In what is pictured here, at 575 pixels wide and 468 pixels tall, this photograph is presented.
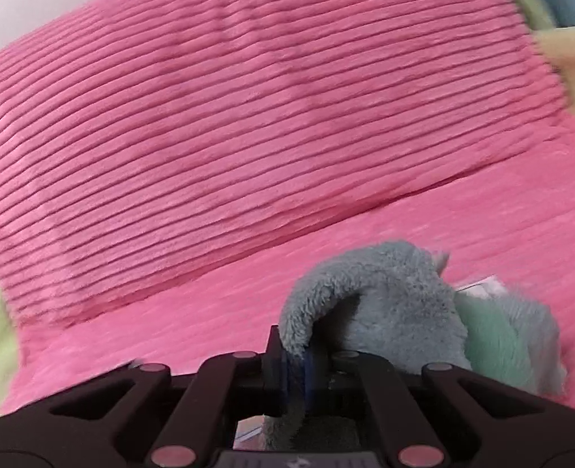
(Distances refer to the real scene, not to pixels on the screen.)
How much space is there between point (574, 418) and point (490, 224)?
1.109 feet

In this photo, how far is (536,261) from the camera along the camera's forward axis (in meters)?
0.284

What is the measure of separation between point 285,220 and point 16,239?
38.3cm

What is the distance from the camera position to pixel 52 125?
48.4 centimetres

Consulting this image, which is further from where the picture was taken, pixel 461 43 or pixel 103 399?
pixel 461 43

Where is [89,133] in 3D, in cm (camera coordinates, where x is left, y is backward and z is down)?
(25.4, -48.6, -12.7)

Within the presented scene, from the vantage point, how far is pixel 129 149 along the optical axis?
0.489m

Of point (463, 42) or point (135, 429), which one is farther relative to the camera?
point (463, 42)

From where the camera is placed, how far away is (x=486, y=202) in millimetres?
406

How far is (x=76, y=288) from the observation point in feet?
1.704

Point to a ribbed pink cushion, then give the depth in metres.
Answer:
(250, 108), 0.488 metres

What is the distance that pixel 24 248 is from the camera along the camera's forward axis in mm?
511

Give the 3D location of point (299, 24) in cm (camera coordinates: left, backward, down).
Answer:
(-1.3, -48.8, -26.5)

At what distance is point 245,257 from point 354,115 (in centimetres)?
22.0

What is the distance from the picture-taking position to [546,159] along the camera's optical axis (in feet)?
1.440

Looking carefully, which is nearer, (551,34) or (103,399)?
(103,399)

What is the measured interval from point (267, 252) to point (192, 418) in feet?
1.454

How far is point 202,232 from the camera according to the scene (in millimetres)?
507
